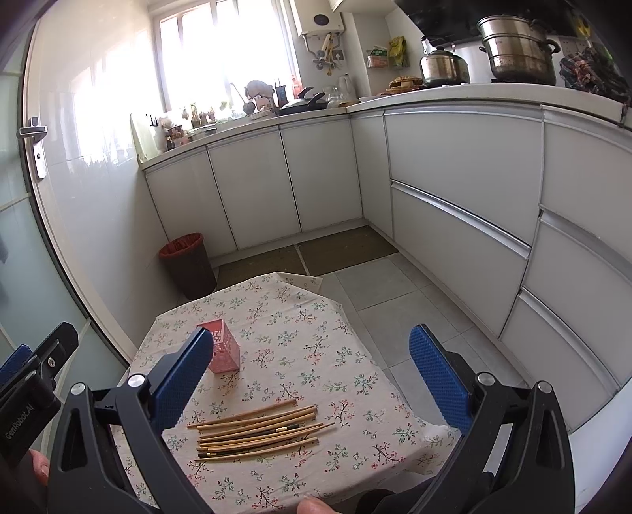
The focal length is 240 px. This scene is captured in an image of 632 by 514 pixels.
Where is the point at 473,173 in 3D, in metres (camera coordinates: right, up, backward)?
(0.451, 0.245, -0.539)

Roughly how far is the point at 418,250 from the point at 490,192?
50.5 centimetres

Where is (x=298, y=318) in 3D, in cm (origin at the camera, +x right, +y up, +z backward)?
(-3.5, -14.4, -61.2)

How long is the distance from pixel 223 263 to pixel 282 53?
1706 millimetres

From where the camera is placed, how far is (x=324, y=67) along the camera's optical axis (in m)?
1.44

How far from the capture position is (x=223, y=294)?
732mm

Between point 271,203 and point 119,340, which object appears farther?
point 271,203

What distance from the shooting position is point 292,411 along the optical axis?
388 millimetres

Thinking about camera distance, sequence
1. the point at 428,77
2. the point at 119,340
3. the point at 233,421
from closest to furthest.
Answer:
the point at 233,421, the point at 119,340, the point at 428,77

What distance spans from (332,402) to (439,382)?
37.9 centimetres

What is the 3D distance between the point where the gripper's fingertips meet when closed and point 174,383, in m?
0.08

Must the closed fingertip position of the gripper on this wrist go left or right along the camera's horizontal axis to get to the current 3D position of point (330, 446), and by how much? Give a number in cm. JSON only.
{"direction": "right", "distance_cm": 3.1}

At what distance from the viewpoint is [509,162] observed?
39.6 cm

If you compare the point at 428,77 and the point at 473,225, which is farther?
the point at 428,77

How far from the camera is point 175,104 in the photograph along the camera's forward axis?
1410 mm

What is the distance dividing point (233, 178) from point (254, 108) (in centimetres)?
76.6

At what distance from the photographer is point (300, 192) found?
1.37 meters

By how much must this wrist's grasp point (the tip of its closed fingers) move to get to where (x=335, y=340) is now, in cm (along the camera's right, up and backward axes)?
(5.2, -14.1, -39.6)

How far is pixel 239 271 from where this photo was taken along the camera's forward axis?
4.575 ft

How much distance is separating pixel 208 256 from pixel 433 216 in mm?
1259

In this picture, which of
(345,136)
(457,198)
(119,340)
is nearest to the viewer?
(119,340)

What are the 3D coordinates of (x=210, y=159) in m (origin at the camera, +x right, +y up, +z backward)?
(-0.545, 0.547, -1.154)

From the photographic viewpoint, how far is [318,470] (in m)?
0.28

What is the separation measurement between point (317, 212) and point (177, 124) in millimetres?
1295

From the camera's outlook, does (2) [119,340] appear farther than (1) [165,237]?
No

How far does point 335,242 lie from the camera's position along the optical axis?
4.879 feet

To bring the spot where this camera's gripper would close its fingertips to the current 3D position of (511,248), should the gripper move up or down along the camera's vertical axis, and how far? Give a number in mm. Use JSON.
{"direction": "up", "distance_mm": 71}
